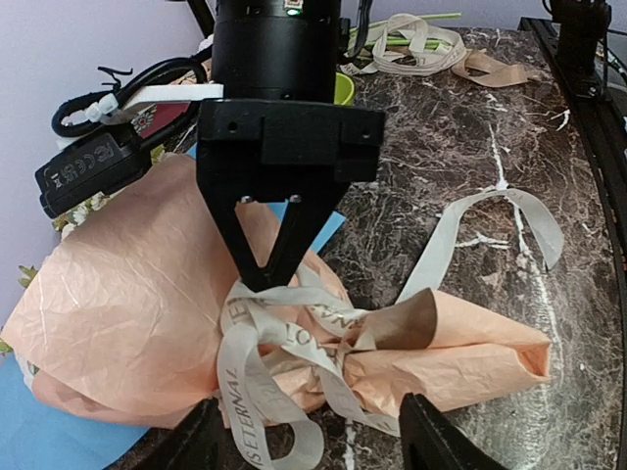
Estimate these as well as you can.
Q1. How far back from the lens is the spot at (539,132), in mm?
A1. About 314 millimetres

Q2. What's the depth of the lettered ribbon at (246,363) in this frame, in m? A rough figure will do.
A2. About 0.16 metres

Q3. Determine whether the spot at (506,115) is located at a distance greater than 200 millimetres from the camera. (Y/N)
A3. Y

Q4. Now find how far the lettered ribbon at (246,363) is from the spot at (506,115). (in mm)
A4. About 394 millimetres

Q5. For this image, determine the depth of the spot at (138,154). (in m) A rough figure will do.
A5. About 0.12 metres

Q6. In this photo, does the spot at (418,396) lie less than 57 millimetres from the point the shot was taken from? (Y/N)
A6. N

